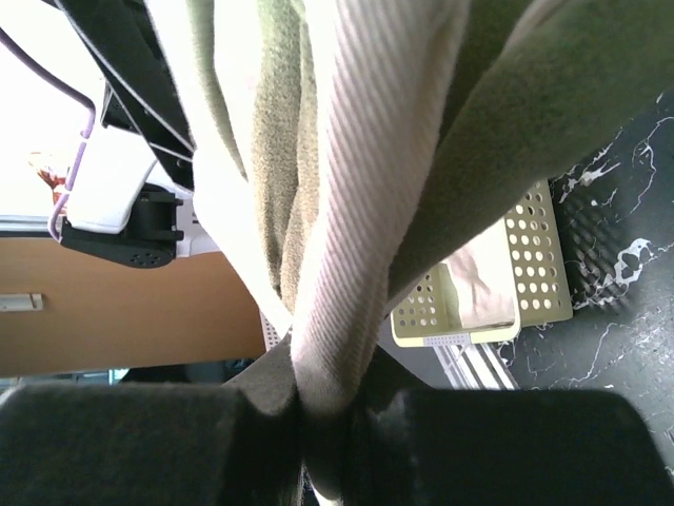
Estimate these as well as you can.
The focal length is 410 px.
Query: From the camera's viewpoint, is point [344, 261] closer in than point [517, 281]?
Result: Yep.
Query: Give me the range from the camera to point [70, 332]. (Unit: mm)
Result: Approx. 1205 millimeters.
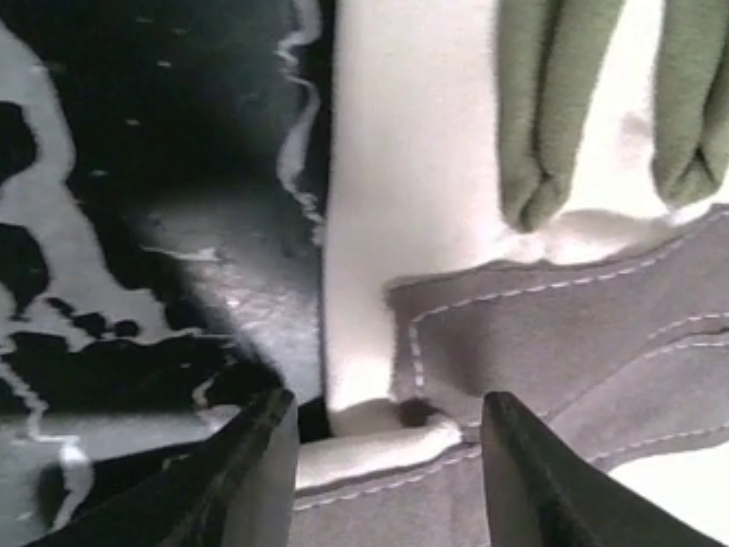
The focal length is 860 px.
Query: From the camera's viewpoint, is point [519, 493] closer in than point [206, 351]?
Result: Yep.
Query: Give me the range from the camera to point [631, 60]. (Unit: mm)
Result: Approx. 126 millimeters.
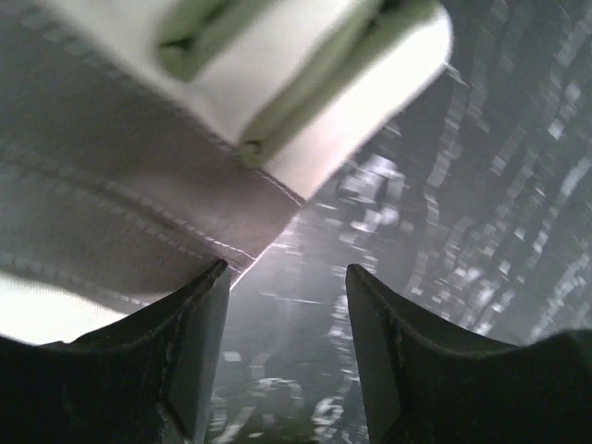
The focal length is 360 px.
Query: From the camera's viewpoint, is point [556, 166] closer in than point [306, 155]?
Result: Nope.
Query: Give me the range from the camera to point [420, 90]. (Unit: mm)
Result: Approx. 148 millimeters.
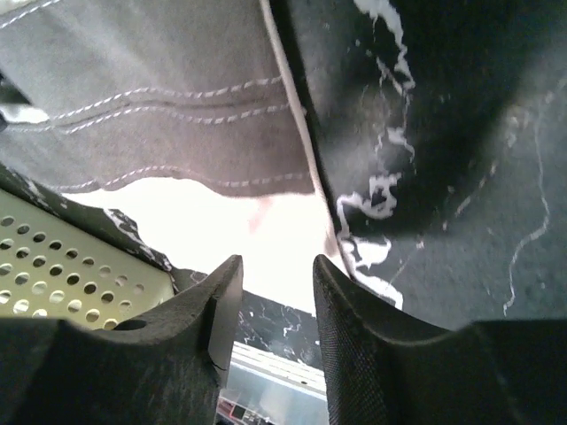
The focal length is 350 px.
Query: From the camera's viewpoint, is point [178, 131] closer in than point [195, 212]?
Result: Yep.
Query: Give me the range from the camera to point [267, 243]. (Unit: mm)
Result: Approx. 163 millimeters.
